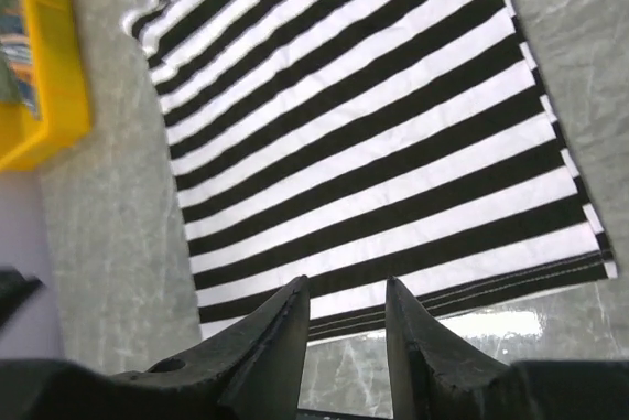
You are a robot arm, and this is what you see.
How far ahead of the fingertips is the cloth located at x=364, y=131, measured along the gripper's pointing direction? In mm, please. Roughly is fine. 209
